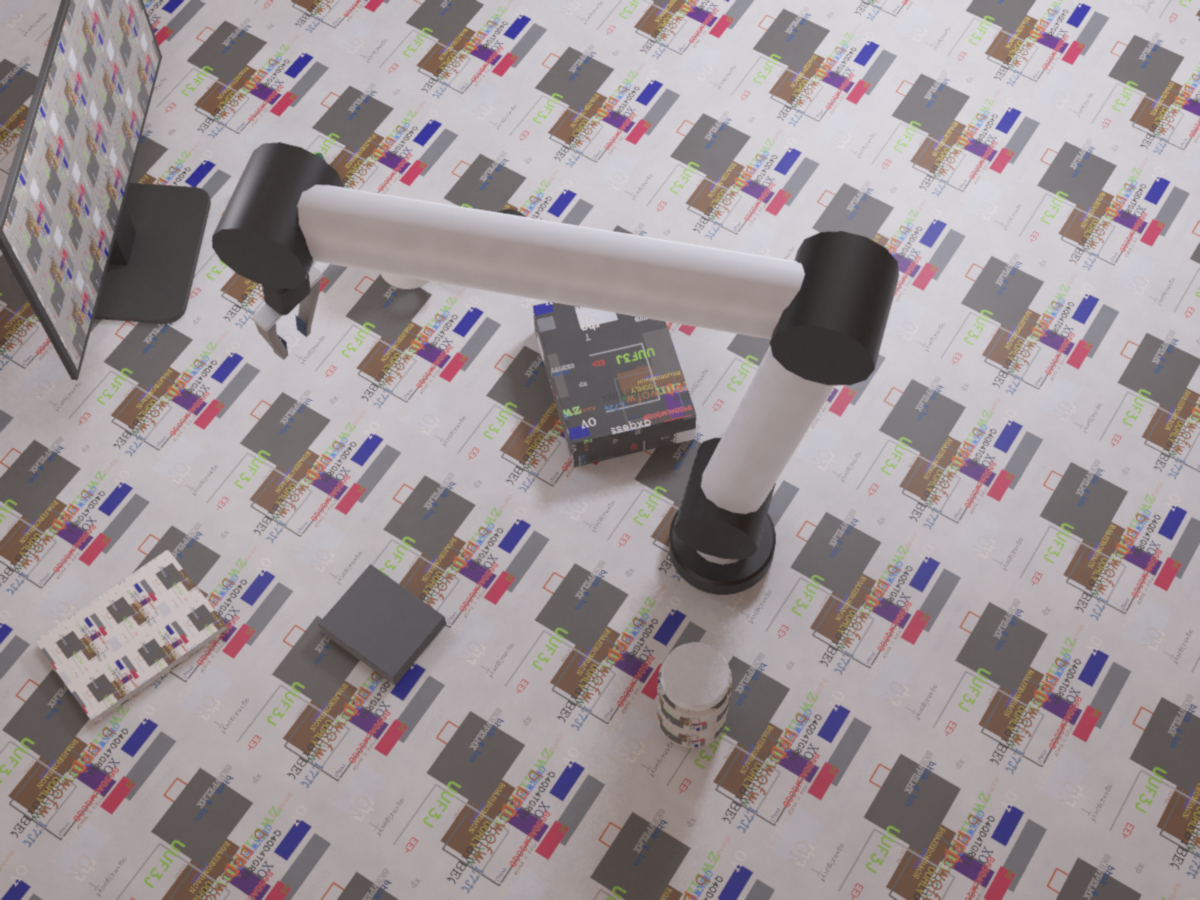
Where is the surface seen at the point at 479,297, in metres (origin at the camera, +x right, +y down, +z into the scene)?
(-0.161, -0.204, 2.385)

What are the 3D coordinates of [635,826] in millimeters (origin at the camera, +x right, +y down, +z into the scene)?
(41, 433, 2046)

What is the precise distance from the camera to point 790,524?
222.3cm

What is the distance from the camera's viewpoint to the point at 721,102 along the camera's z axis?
2.533m

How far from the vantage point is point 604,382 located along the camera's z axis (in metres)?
2.247

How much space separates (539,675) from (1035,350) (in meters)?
0.785

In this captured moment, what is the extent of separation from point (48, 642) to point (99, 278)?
0.467 meters

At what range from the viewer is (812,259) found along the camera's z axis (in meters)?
1.657

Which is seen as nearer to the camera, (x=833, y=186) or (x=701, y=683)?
(x=701, y=683)

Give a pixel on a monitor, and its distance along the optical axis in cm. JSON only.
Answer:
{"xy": [89, 184], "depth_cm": 220.4}

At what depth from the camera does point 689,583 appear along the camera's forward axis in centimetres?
218.0

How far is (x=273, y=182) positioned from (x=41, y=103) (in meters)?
0.444

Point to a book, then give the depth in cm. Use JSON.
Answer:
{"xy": [131, 636], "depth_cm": 214.5}

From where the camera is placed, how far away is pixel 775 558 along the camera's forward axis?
86.67 inches

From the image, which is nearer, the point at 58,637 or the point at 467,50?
the point at 58,637

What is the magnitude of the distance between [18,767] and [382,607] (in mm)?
461

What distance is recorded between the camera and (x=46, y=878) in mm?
2026

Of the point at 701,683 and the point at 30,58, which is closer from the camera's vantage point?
the point at 701,683

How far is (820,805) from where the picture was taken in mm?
2055
